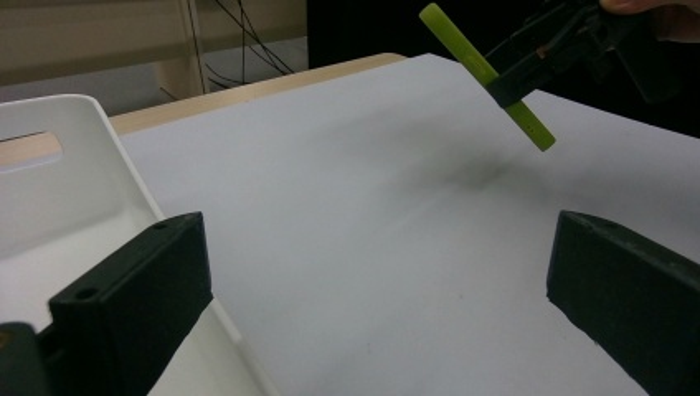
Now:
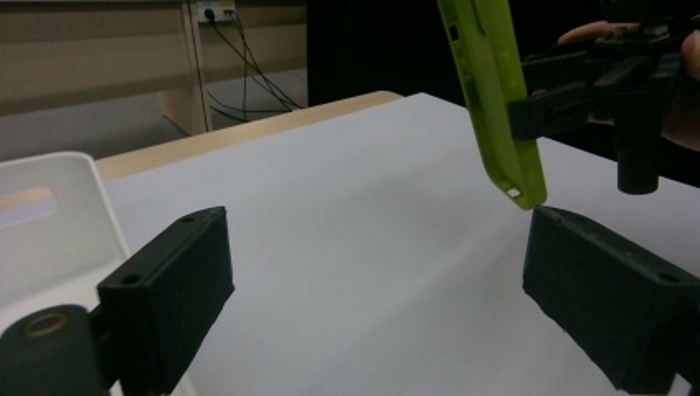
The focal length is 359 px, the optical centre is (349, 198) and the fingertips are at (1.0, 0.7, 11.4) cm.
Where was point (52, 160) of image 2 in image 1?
[56, 102]
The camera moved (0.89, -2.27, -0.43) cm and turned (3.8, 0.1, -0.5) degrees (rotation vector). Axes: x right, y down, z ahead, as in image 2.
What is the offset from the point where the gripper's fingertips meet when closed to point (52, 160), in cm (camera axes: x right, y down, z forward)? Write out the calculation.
Match in image 1: (56, 102)
Lens distortion: small
Without the rotation = (56, 102) rotated by (-3.8, -0.1, 0.5) degrees = (60, 124)
Shift in y = 124 − 160 = -36 px
Pixels from centre = 124 − 198 = -74 px
Depth = (focal length × move down − pixels from centre × move ahead) / shift = (359 × (-2.27) − (-74) × (-0.43)) / (-36) = (-814.93 − 31.82) / (-36) = -846.75 / (-36) = 23.5 cm
Right of the camera ≈ -19.7 cm
Down from the camera ≈ -2.5 cm
From the fingertips = (right, down, depth) − fingertips = (-19.7, -2.5, 23.5) − (1.0, 0.7, 11.4) = (-20.7, -3.2, 12.1) cm
Between the fingers? no
